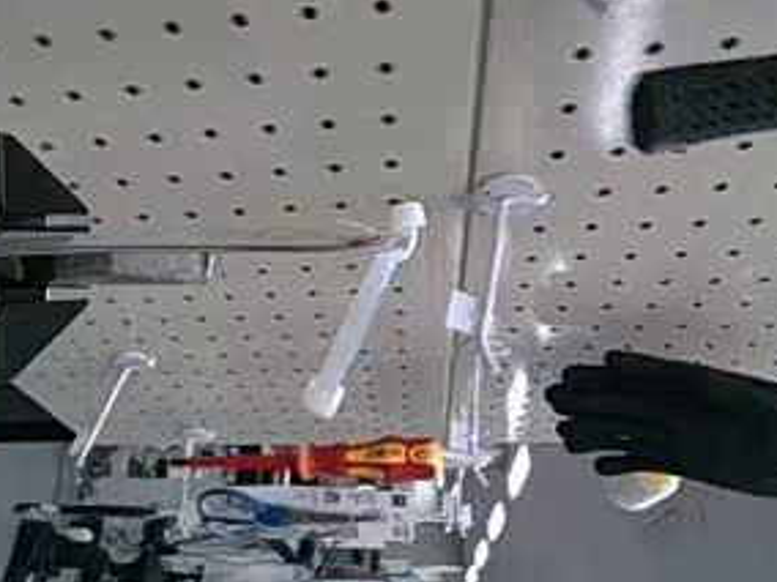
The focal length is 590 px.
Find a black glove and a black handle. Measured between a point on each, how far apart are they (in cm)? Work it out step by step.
Black glove: pixel (704, 424), depth ≈ 37.3 cm
Black handle: pixel (772, 94), depth ≈ 16.6 cm
Gap in the image plane ≈ 19.1 cm
Depth gap = 37.3 - 16.6 = 20.7 cm
Total distance = sqrt(gap in the image plane^2 + depth gap^2) = sqrt(19.1^2 + 20.7^2) = 28.2 cm
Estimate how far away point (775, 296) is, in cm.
38.2
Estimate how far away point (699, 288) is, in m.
0.379
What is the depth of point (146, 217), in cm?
34.6
